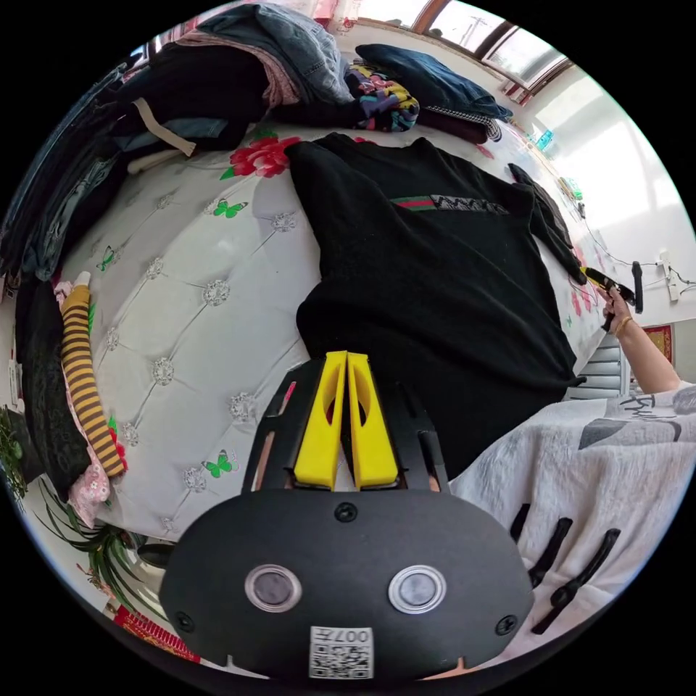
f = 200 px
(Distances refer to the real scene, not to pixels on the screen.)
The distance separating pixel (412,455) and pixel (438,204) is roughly 37 centimeters.
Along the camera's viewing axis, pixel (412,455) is 7 centimeters out.
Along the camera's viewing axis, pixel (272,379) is 21 centimeters out.
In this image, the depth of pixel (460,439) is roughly 24 centimeters.
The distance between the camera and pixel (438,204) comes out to 27 centimeters.
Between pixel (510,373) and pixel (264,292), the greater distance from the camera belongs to pixel (510,373).
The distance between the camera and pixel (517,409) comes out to 27 centimeters.
